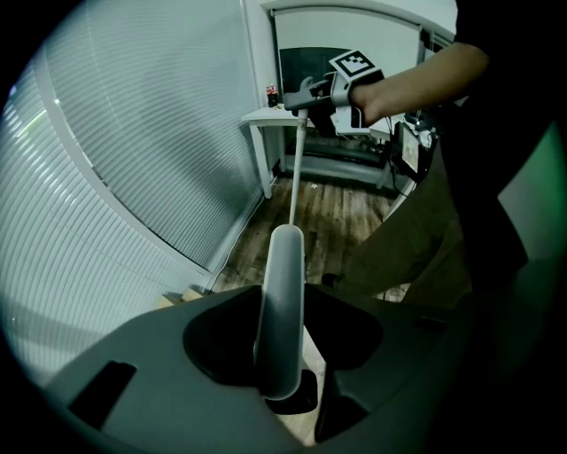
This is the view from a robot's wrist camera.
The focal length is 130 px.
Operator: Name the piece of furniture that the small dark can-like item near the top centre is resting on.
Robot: A white table
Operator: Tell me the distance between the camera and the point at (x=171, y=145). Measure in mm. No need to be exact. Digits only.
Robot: 409
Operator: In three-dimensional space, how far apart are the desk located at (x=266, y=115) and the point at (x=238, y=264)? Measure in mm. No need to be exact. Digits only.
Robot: 986
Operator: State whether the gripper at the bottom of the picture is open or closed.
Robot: Closed around a pale, rounded bar
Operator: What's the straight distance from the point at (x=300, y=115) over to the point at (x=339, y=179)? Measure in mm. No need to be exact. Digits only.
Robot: 1353
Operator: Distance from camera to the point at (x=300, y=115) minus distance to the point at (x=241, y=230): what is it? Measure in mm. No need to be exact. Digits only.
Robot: -836
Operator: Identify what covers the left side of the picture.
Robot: It is a set of pale, closed blinds with thin horizontal slats.
